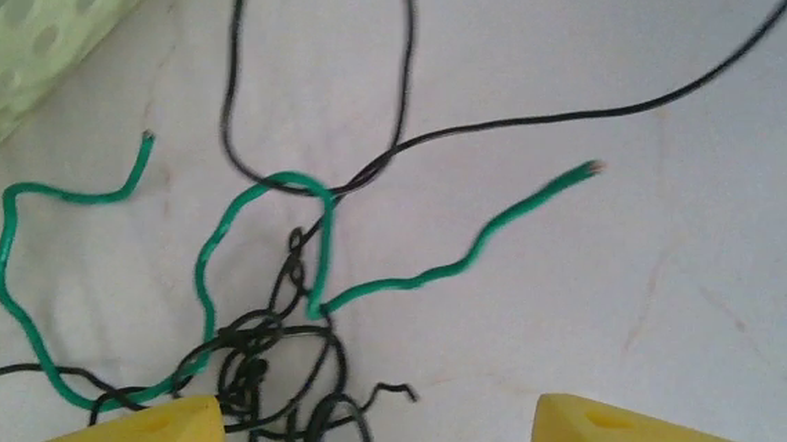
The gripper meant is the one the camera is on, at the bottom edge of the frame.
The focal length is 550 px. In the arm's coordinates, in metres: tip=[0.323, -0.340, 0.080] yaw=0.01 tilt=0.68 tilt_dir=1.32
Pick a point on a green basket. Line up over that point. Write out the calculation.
Green basket: at (51, 14)
Going straight down, the gripper lands at: (336, 388)
Gap right in the image ≈ -0.070 m
Gap up in the image ≈ 0.087 m
Image right, in the arm's axes = (cos(yaw), sin(yaw)) = (cos(0.01), sin(0.01)) = (1.000, 0.010)
Image up, in the arm's axes = (-sin(yaw), cos(yaw)) = (-0.010, 1.000)
Move = gap right * image right + gap up * image up = -0.070 * (1.000, 0.010) + 0.087 * (-0.010, 1.000) = (-0.071, 0.086) m
Target = tip + move = (0.323, -0.340) + (-0.071, 0.086) = (0.252, -0.254) m
Distance to move = sqrt((-0.071)^2 + 0.086^2) = 0.112 m
Lined up to begin with (within 0.02 m)? 0.112 >= 0.02, so no
